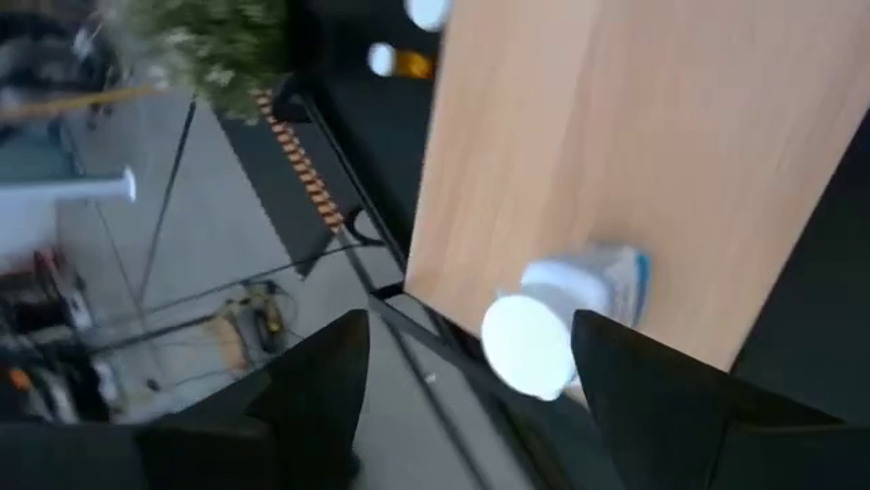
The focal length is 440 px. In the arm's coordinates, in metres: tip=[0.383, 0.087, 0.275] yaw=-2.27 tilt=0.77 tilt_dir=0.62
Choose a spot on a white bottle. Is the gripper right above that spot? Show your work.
White bottle: at (585, 291)
Spot straight below the gripper: (611, 271)
Error right in the image ≈ -0.004 m
Error up in the image ≈ -0.006 m
Image right, in the arm's axes = (cos(yaw), sin(yaw)) = (cos(-2.27), sin(-2.27)) = (-0.644, -0.765)
Image up, in the arm's axes = (-sin(yaw), cos(yaw)) = (0.765, -0.644)
Move = error right × image right + error up × image up = -0.004 × (-0.644, -0.765) + (-0.006) × (0.765, -0.644) = (-0.002, 0.007) m
New position = tip + move = (0.383, 0.087) + (-0.002, 0.007) = (0.381, 0.094) m
Distance to move = √((-0.002)² + 0.007²) = 0.007 m
Lined up (within 0.02 m)? 0.007 < 0.02, so yes
